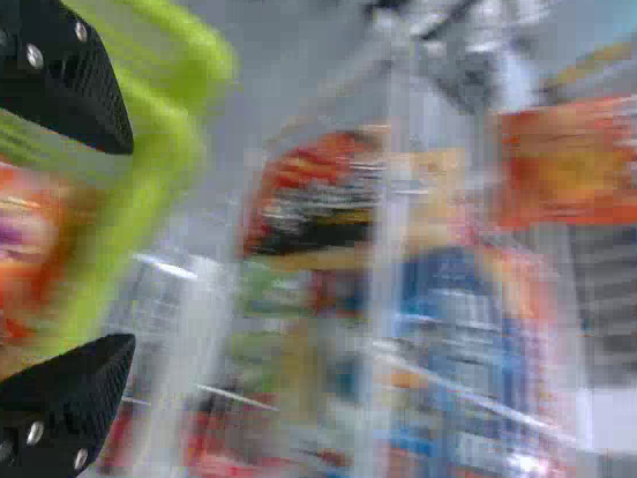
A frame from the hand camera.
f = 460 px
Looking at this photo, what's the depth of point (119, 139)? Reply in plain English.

0.150 metres, roughly.

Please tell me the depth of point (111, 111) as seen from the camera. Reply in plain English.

0.142 metres.

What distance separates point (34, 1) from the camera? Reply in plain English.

Somewhere near 0.104 metres.

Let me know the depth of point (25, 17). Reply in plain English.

Estimated at 0.102 metres.

